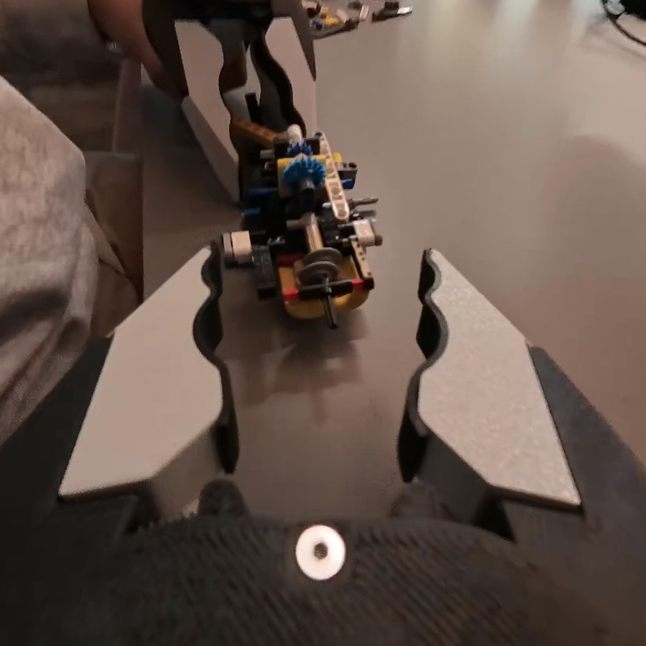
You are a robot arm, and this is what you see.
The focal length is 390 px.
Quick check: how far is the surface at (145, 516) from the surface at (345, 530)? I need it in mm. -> roughly 32 millimeters
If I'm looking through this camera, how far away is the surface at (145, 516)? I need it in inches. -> roughly 2.6 inches
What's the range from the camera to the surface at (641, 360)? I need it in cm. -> roughly 20.3 centimeters
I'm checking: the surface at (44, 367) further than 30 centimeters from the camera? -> no
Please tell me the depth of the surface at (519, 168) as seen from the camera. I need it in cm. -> roughly 28.0 centimeters
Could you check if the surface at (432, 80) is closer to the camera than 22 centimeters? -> no
